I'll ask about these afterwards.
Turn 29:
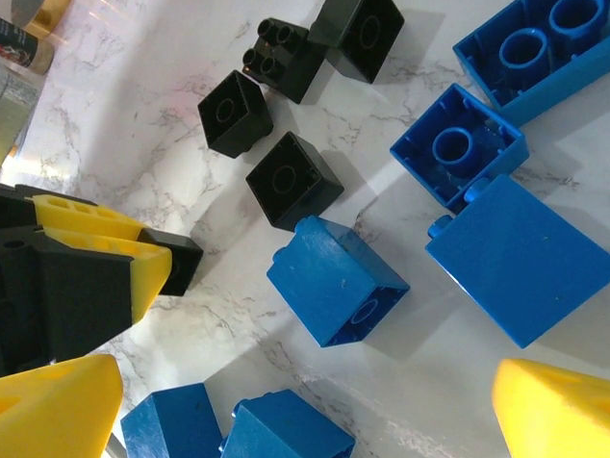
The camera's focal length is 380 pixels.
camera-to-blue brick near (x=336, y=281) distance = 5.2 inches.
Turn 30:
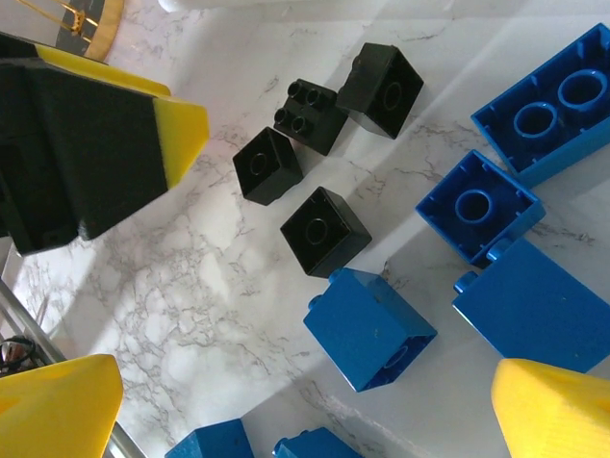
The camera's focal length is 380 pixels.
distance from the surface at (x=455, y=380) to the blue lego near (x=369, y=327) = 1.7 inches.
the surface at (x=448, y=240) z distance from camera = 5.6 inches.
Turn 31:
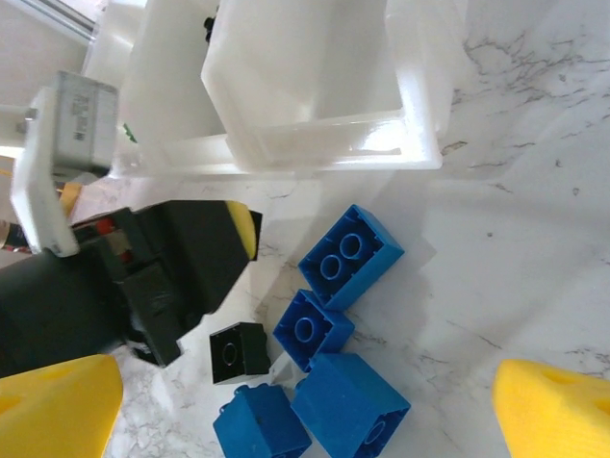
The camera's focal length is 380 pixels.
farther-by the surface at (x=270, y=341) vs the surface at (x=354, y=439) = 3.3 inches.
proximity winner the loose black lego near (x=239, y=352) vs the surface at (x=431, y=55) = The surface at (x=431, y=55).
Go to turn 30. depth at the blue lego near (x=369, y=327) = 5.7 inches.
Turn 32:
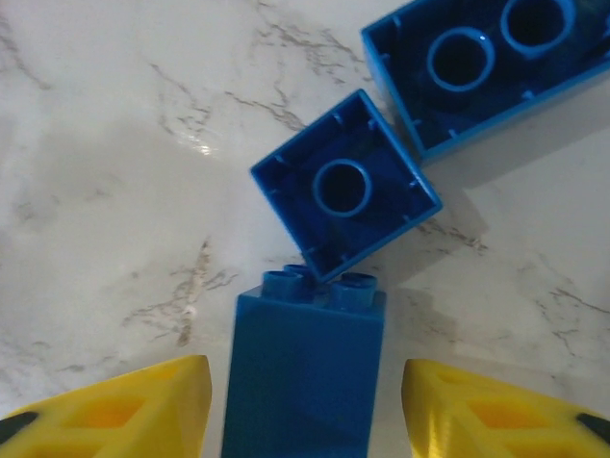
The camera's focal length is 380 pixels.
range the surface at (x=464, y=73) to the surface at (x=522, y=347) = 2.7 inches.
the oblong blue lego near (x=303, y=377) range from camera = 3.0 inches.
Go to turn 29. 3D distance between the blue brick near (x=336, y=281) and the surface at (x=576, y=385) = 2.9 inches.
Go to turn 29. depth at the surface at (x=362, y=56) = 6.5 inches.
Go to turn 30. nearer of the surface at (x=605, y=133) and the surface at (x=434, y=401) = The surface at (x=605, y=133).
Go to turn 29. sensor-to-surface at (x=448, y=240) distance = 4.5 inches.
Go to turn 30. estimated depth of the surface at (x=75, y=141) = 4.8 inches.
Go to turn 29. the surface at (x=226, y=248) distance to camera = 8.4 inches.
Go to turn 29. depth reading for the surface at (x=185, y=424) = 7.1 inches.
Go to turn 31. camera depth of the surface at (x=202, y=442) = 10.3 inches.
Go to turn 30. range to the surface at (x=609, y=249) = 5.1 inches.
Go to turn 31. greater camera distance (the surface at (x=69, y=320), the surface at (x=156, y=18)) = The surface at (x=156, y=18).
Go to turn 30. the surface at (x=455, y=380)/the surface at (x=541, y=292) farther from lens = The surface at (x=455, y=380).
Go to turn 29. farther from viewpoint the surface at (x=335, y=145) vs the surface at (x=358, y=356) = The surface at (x=335, y=145).
